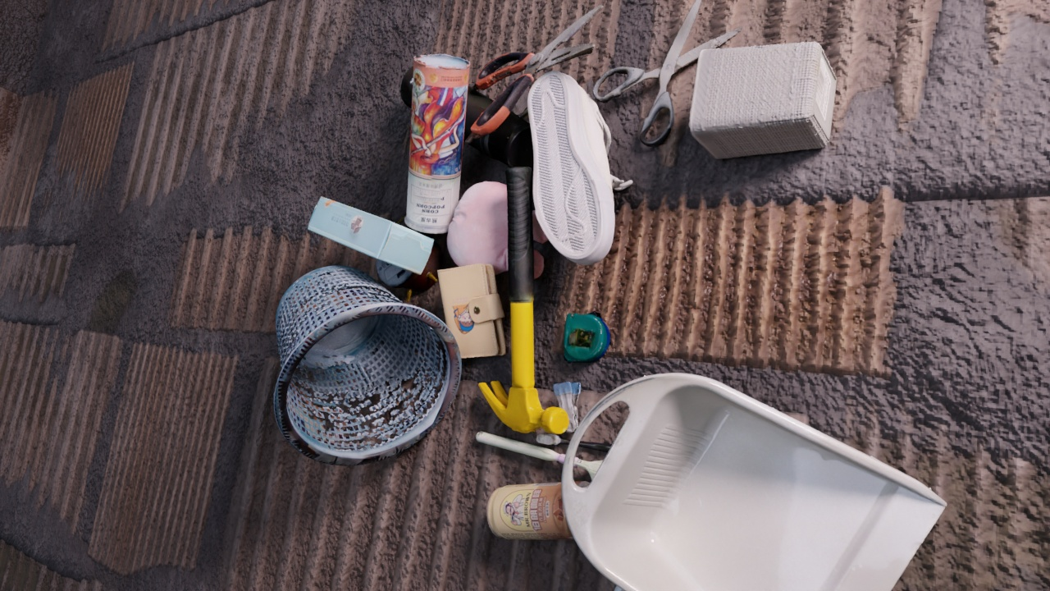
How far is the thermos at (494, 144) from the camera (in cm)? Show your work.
Opposite edges: (402, 76), (532, 153)
True span across the view ≈ 20.1 cm
Span in the image = √((532 - 402)² + (153 - 76)²) = 151 px
Focal length ≈ 750 px
Depth = focal length × true span / span in the image = 750 × 20.1 / 151 = 99.8 cm
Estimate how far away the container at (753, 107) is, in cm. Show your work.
Opposite edges: (691, 100), (834, 100)
True span across the view ≈ 14.0 cm
Span in the image = 834 - 691 = 143 px
Depth = focal length × true span / span in the image = 750 × 14.0 / 143 = 73.4 cm
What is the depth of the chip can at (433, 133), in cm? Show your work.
Opposite edges: (441, 54), (427, 233)
True span across the view ≈ 22.8 cm
Span in the image = √((441 - 427)² + (233 - 54)²) = 180 px
Depth = focal length × true span / span in the image = 750 × 22.8 / 180 = 95.0 cm
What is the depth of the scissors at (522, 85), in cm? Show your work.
Opposite edges: (601, 5), (469, 140)
True span across the view ≈ 22.2 cm
Span in the image = √((601 - 469)² + (140 - 5)²) = 189 px
Depth = focal length × true span / span in the image = 750 × 22.2 / 189 = 88.1 cm
